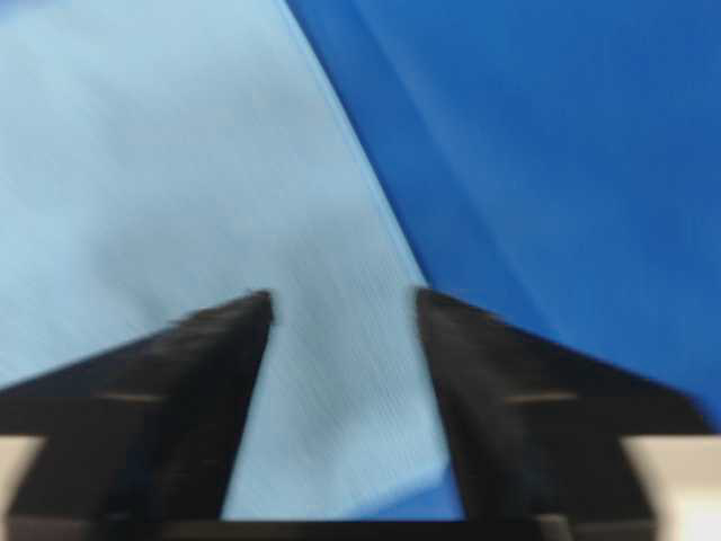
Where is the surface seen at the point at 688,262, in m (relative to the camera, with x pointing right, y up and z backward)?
(0.130, 0.007, -0.286)

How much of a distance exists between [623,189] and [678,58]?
7.6 cm

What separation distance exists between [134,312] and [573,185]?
0.18 metres

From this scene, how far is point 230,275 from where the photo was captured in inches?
10.64

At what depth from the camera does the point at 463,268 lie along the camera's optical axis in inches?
11.04

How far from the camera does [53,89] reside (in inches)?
11.62

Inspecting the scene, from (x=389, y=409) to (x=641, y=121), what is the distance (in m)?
0.17

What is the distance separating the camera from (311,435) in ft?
0.83

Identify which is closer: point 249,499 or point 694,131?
point 249,499

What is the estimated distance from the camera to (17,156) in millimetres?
292

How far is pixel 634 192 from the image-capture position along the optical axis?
297 millimetres

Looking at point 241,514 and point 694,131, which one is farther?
point 694,131

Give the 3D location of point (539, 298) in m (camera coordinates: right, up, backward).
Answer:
(0.069, -0.006, -0.277)

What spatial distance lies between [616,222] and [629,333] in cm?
4.6

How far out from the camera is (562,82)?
311 millimetres

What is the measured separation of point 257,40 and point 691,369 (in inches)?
8.38

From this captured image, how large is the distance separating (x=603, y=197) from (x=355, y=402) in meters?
0.13

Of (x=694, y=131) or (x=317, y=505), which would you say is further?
(x=694, y=131)

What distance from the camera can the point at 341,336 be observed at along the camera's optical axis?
26.5 cm

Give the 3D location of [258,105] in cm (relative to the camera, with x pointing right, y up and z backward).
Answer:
(-3.9, 7.0, -29.2)

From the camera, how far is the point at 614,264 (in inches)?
11.18
